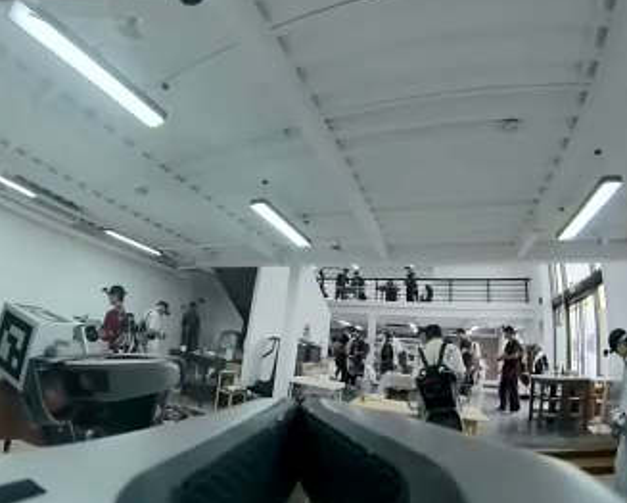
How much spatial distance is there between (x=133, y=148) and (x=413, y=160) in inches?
104.74

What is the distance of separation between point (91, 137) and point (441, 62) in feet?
10.09

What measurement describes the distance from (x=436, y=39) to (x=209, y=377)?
205.42 inches

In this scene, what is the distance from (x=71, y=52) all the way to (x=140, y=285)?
459.0 centimetres

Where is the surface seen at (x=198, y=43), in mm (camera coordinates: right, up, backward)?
(-677, 1250, -1455)

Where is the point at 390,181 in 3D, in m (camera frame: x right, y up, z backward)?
(0.732, 0.670, -2.691)

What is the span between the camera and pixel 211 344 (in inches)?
237.71

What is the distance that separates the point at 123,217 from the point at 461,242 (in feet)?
16.81

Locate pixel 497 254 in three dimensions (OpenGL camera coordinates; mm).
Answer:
(2509, -26, -3590)

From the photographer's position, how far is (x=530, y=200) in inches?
100.74

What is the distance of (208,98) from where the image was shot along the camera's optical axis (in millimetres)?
1906

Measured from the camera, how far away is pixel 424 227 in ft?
11.60

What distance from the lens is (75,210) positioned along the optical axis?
3.73m

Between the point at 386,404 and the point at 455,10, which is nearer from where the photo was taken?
the point at 455,10

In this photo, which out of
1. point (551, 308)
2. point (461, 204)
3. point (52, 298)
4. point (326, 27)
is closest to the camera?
point (326, 27)

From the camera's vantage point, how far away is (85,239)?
13.525 feet

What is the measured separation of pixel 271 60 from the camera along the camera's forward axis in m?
1.47

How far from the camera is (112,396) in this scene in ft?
0.68

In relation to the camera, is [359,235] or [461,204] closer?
[461,204]

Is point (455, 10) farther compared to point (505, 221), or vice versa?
point (505, 221)

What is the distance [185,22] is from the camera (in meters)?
1.31

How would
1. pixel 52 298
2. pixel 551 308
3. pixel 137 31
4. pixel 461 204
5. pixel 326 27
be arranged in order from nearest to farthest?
pixel 137 31
pixel 326 27
pixel 461 204
pixel 52 298
pixel 551 308

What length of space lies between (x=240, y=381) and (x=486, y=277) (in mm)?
5467
